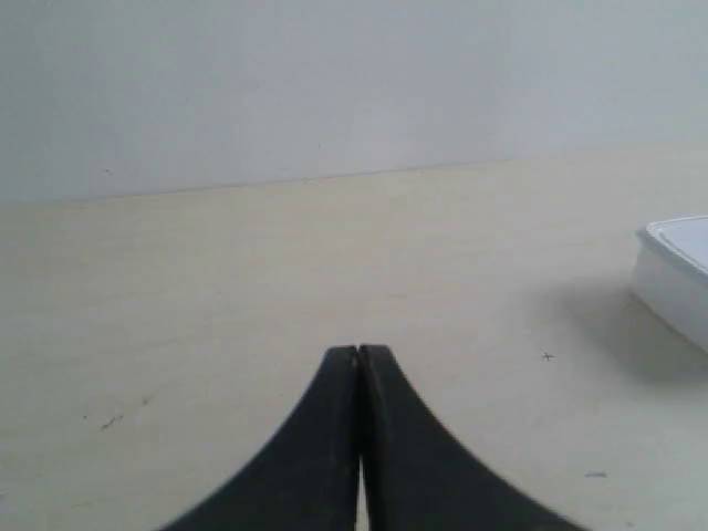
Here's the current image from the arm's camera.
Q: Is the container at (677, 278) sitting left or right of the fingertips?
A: Right.
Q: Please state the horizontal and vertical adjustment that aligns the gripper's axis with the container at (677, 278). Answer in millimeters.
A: Right: 269 millimeters / down: 117 millimeters.
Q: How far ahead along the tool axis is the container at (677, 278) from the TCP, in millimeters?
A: 317 millimeters.
